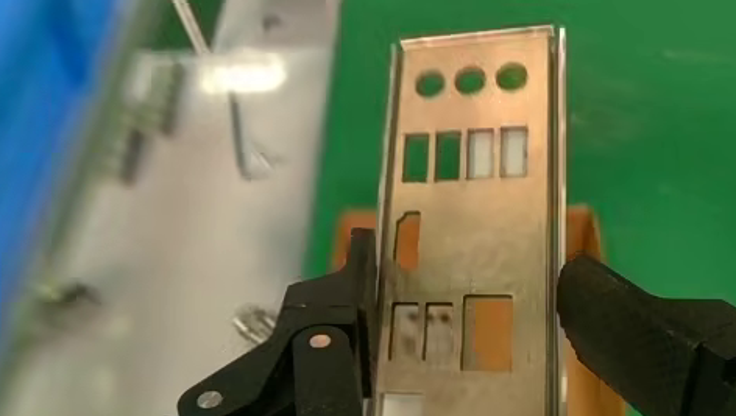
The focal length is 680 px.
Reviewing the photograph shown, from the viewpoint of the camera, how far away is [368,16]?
709mm

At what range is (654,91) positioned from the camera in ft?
1.942

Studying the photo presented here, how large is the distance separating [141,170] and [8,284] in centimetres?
58.4

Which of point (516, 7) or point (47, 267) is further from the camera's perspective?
point (516, 7)

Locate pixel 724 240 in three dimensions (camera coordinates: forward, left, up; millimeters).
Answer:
(495, -270, -25)

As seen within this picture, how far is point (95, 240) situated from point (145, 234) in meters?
0.053

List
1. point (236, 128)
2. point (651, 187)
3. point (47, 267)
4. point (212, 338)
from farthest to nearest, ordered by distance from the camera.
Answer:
1. point (236, 128)
2. point (212, 338)
3. point (651, 187)
4. point (47, 267)

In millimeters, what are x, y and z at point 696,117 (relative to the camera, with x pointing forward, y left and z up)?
(568, -283, 78)

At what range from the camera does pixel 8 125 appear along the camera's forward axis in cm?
21.0

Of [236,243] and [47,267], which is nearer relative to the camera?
[47,267]

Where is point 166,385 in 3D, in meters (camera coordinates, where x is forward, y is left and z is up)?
(0.623, 0.182, -0.162)

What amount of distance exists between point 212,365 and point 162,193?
0.220m

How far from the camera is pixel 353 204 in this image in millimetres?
570

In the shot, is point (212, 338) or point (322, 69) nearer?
point (212, 338)

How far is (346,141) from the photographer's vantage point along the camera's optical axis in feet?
2.006

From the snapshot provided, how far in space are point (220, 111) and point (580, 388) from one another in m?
0.545

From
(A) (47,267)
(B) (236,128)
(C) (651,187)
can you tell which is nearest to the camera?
(A) (47,267)

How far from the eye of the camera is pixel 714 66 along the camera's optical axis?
1.968 ft

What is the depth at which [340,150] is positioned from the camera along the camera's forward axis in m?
0.607

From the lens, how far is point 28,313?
22.5 centimetres

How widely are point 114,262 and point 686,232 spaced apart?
0.545 metres

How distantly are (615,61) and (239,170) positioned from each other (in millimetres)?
407

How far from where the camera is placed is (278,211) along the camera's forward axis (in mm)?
720
